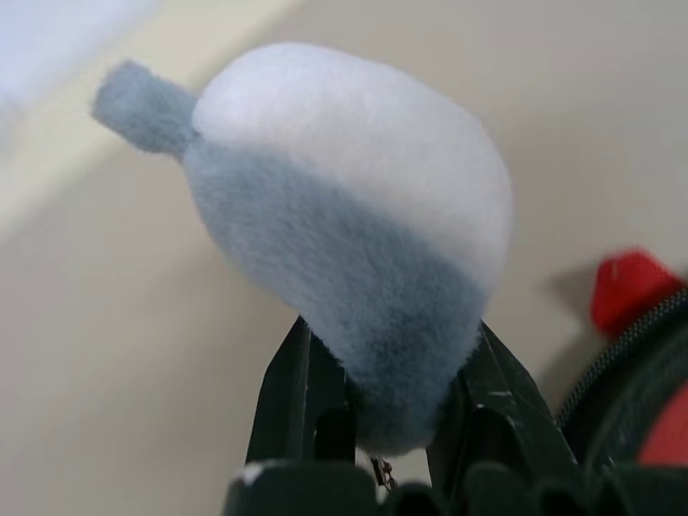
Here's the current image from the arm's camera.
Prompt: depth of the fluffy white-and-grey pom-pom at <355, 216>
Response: In this image, the depth of the fluffy white-and-grey pom-pom at <355, 216> is roughly 6 cm.

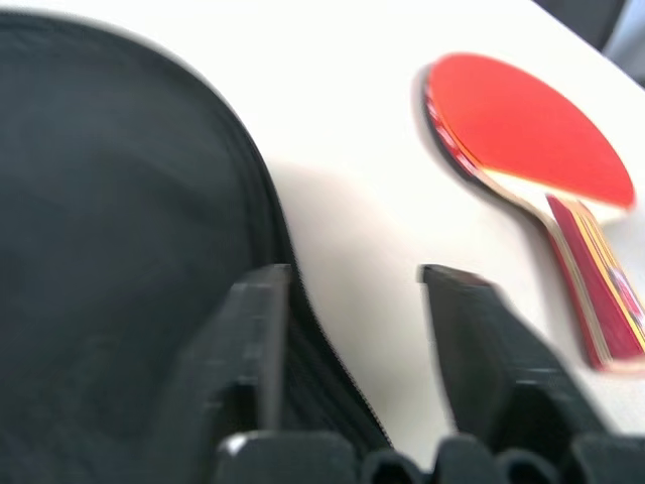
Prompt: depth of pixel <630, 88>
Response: In this image, the depth of pixel <630, 88> is roughly 37 cm.

